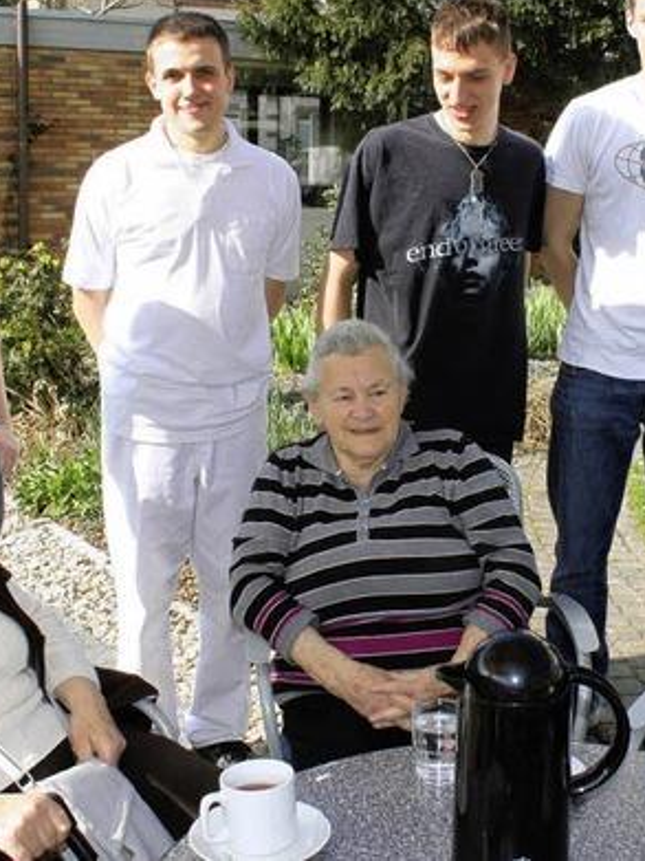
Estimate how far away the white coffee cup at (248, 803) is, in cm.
170.5
